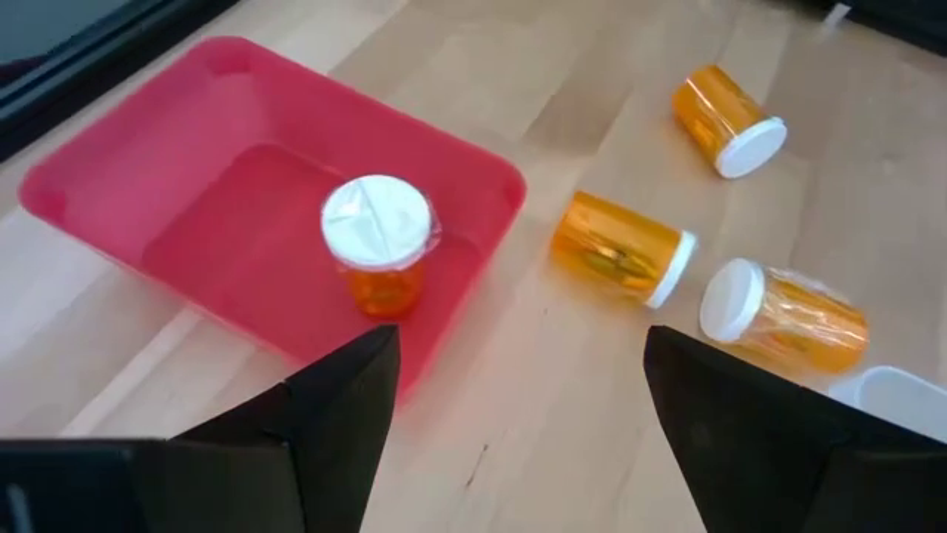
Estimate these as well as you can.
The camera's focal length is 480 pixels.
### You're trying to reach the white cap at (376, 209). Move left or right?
I'd say left.

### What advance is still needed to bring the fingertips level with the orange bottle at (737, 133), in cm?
That'd be 21.6 cm.

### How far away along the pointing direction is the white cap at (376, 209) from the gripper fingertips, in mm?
101 mm forward.

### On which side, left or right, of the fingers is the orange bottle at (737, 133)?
Right, as far as I can tell.

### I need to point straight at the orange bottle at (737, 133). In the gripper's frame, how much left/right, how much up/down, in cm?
Shift 15.3 cm right and 3.4 cm up.

